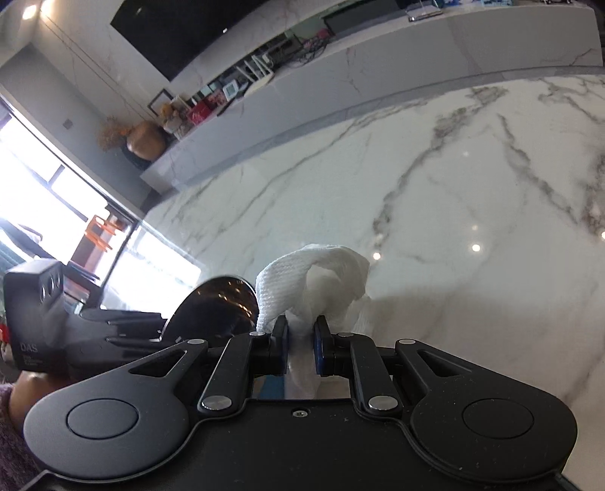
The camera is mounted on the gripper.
is the surface at (283,119) nearer to camera compared to the surface at (459,131)
Answer yes or no. -> No.
For this image, determine the depth of the surface at (430,273). Use m. Just the number. -> 0.20
distance from camera to the surface at (64,235) in m? Just the number. -> 2.51
Which sits in front relative to the camera, the surface at (363,320) or the surface at (297,84)? -> surface at (363,320)
What is the depth value of the surface at (138,59) in m? Just the number. -> 1.45
What's the straight distance from the surface at (64,235) over to the surface at (459,131) in m? Just the number. -> 3.76
Distance between the surface at (283,119) and the surface at (430,273) please
Use m. Just the number. -> 1.50
